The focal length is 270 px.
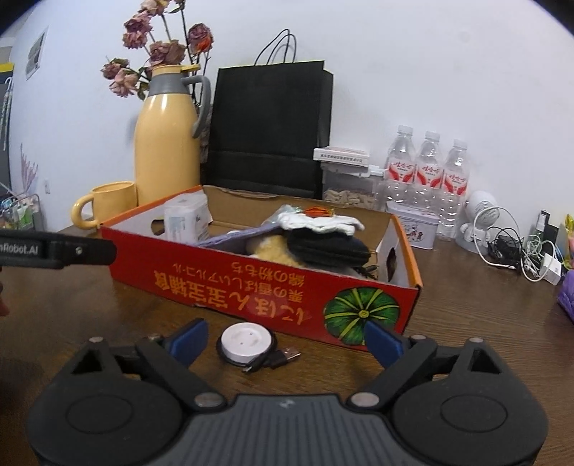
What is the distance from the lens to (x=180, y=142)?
43.9 centimetres

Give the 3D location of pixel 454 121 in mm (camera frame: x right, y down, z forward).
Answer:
(372, -306, 452)

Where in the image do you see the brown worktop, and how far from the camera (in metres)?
[466, 308], 0.286 metres

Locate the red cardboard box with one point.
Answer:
(250,286)

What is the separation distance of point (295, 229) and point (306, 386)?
0.126 m

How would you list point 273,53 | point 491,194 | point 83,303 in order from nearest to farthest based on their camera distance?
point 83,303
point 491,194
point 273,53

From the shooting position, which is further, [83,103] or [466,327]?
[83,103]

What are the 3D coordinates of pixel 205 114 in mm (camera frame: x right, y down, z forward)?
(-154, -269, 431)

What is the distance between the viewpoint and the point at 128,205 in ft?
1.445

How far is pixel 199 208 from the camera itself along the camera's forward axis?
0.310m

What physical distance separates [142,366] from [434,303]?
319 millimetres

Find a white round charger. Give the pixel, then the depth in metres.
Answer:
[246,344], 0.205 metres

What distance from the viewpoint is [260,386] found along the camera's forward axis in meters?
0.179

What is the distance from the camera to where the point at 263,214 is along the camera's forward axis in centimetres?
43.6

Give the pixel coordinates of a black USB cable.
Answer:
[274,358]

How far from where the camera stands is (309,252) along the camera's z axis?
22.3 cm

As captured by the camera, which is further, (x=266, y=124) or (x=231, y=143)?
(x=231, y=143)

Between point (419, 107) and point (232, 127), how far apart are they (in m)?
0.419

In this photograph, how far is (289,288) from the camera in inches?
8.16

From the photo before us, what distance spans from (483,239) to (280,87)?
54.5cm

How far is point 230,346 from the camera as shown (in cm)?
20.2
